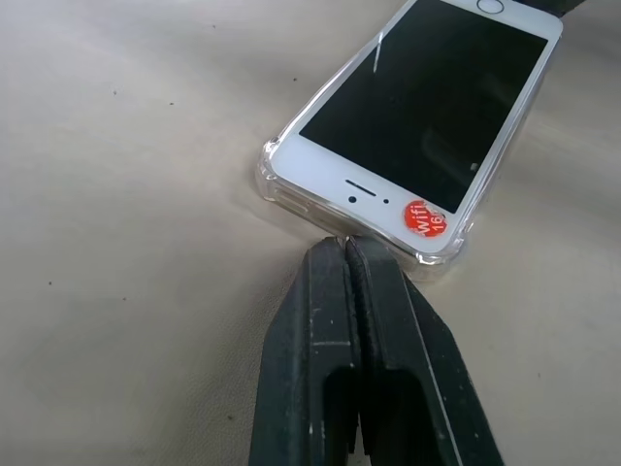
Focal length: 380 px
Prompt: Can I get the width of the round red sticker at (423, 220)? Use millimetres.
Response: About 12 mm.

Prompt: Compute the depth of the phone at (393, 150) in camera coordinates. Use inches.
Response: About 4.5 in.

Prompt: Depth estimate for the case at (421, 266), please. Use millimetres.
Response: About 101 mm.

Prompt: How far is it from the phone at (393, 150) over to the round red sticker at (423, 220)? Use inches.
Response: About 1.0 in.

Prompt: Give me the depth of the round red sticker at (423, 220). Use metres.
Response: About 0.105 m.

